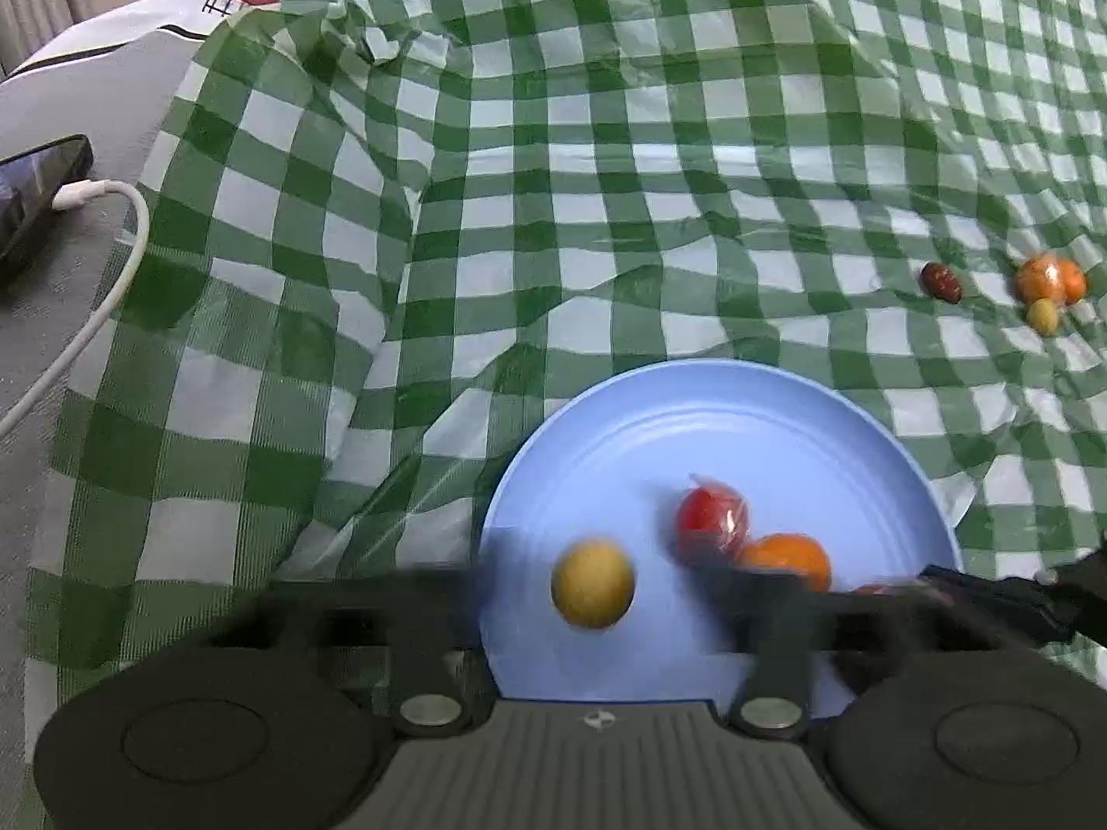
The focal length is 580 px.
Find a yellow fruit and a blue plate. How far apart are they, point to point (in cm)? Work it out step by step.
Yellow fruit: at (593, 584), depth: about 19.7 cm
Blue plate: at (700, 388), depth: about 25.8 cm
Gap across the image: about 8.5 cm
Depth gap = 25.8 - 19.7 = 6.1 cm
Straight-line distance = sqrt(gap across the image^2 + depth gap^2) = sqrt(8.5^2 + 6.1^2) = 10.5 cm
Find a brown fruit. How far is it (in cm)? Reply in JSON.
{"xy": [942, 283], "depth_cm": 32.9}
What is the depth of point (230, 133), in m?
0.211
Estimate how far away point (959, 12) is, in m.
0.385
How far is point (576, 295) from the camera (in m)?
0.307
